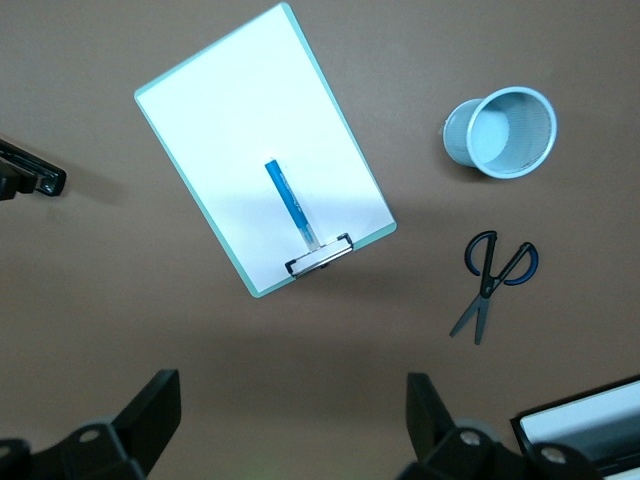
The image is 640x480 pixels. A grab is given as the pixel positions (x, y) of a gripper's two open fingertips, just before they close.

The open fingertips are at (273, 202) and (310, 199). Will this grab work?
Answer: Yes

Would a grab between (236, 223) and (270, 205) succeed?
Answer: No

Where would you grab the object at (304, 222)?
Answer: [[277, 208], [304, 194]]

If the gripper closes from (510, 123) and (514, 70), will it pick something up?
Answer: Yes

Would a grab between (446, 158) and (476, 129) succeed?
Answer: No

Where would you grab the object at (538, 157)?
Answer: [[473, 177], [477, 91]]

